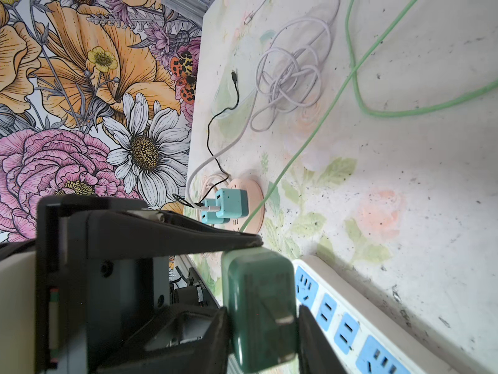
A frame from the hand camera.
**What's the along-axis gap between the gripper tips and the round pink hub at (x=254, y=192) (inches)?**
Approximately 10.0 inches.

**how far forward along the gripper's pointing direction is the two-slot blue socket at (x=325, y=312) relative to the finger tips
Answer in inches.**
Approximately 3.1 inches.

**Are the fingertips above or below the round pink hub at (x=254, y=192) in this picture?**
Below.

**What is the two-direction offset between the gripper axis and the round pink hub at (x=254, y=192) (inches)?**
Left 0.7 inches and down 2.6 inches.

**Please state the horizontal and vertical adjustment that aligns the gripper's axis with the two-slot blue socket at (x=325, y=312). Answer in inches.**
Right 2.4 inches and down 4.2 inches.

